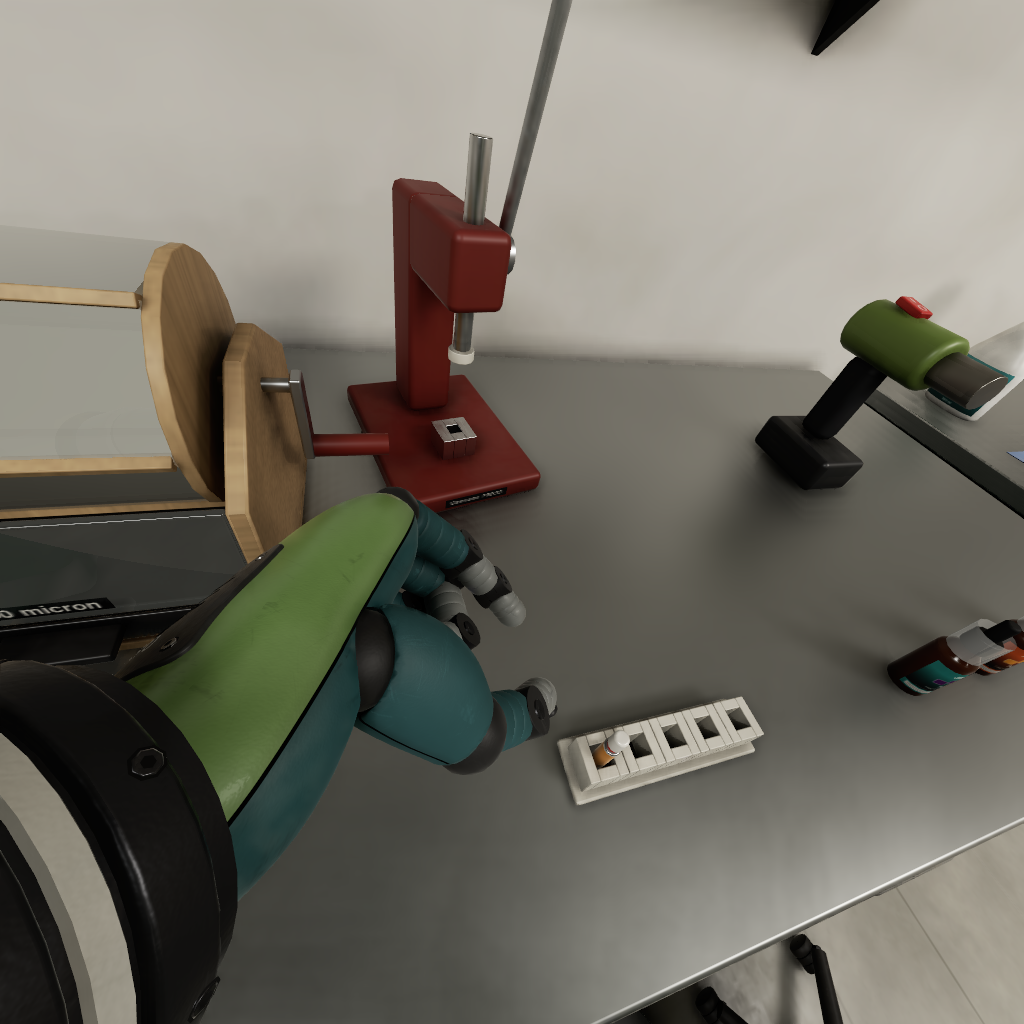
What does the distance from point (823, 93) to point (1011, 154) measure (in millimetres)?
413

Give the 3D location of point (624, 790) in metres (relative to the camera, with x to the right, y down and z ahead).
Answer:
(0.076, 0.188, 0.287)

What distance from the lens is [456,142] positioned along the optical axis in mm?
496

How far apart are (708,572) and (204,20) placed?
71.0 centimetres

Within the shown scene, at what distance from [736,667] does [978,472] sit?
764mm

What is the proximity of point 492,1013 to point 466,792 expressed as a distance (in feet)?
0.312

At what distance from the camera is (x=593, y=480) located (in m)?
0.517

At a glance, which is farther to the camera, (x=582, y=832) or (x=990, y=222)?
(x=990, y=222)

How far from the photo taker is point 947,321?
917 millimetres

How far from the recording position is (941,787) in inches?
13.04

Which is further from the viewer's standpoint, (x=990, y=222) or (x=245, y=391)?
(x=990, y=222)

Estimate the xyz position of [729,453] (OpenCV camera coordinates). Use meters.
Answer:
(0.314, -0.085, 0.614)

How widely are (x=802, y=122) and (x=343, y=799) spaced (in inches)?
35.88

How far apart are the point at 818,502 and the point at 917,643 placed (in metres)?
0.202

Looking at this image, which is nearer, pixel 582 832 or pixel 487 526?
pixel 582 832

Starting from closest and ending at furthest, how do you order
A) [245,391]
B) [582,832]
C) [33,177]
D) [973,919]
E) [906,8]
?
[245,391] → [582,832] → [33,177] → [906,8] → [973,919]

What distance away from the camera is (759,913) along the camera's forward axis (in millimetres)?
258

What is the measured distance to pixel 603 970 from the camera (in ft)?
0.753

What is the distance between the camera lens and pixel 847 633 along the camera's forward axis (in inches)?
16.58

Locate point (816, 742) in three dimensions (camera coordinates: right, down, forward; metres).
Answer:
(0.243, 0.184, 0.338)

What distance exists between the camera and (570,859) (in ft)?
0.853

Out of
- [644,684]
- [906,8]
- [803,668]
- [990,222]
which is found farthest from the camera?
[990,222]

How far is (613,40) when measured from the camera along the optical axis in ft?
1.532
